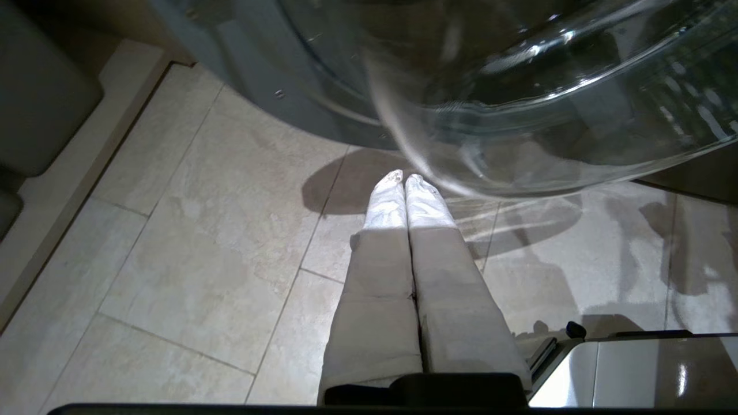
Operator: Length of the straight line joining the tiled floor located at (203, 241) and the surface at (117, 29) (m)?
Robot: Around 0.567 m.
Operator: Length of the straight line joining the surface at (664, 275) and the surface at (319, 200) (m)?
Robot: Around 0.699 m.
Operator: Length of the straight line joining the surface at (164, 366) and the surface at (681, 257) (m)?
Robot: Around 1.031 m.
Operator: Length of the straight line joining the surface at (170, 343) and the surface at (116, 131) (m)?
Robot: Around 0.490 m.
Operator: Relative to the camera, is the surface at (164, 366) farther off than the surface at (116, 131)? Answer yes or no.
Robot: No.
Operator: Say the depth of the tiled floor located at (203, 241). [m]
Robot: Around 0.792 m.
